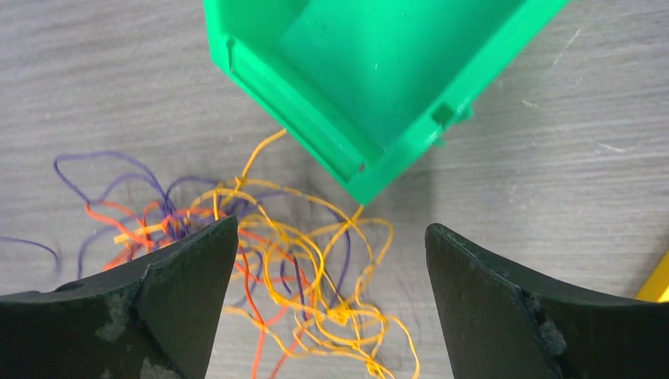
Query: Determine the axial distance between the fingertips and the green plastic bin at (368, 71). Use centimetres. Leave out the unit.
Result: 10.2
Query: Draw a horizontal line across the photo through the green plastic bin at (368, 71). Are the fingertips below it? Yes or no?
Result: yes
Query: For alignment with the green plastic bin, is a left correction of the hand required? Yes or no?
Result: no
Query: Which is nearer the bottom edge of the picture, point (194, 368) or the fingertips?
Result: point (194, 368)
